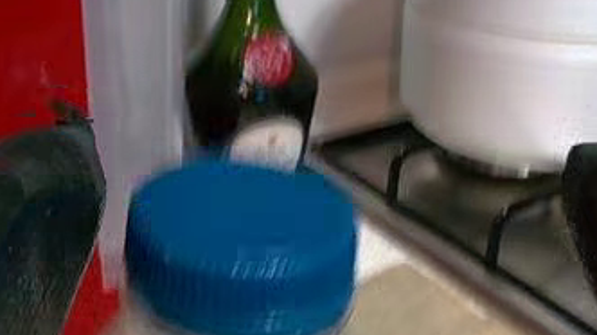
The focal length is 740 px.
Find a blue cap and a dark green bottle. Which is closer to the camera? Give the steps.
Blue cap: at (240, 251), depth ≈ 8.5 cm
Dark green bottle: at (252, 83), depth ≈ 47.3 cm
Depths: 8.5 < 47.3
Closer: blue cap
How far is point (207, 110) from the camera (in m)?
0.483
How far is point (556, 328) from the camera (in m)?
0.392
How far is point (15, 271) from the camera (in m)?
0.069
